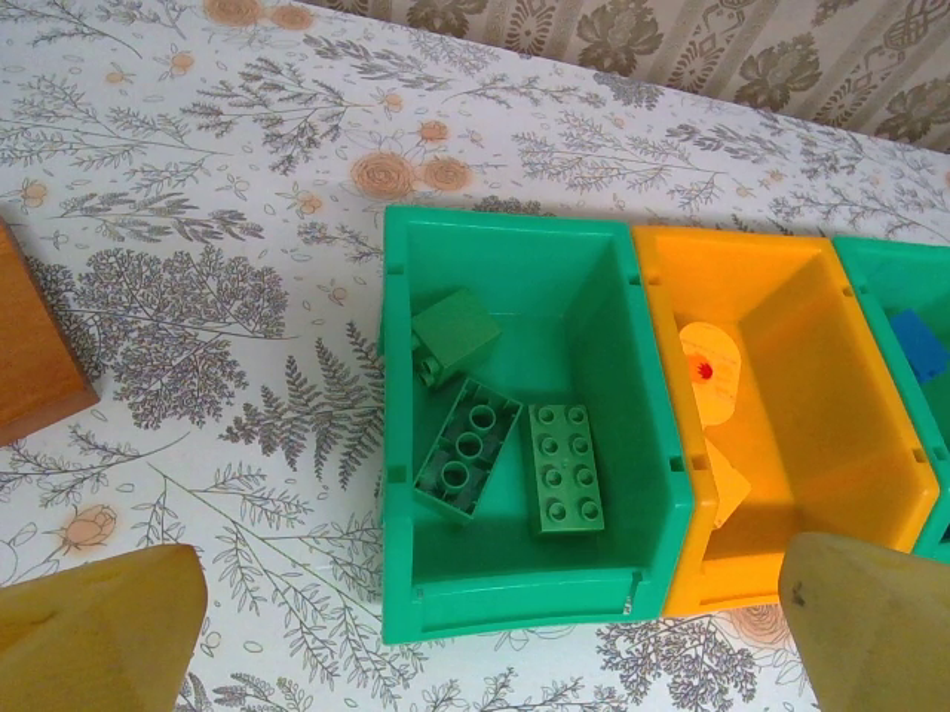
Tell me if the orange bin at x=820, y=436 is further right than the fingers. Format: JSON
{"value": true}

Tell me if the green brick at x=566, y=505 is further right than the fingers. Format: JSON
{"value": true}

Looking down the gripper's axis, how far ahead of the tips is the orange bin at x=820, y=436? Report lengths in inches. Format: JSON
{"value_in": 7.4}

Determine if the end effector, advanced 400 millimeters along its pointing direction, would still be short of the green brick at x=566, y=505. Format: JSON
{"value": false}

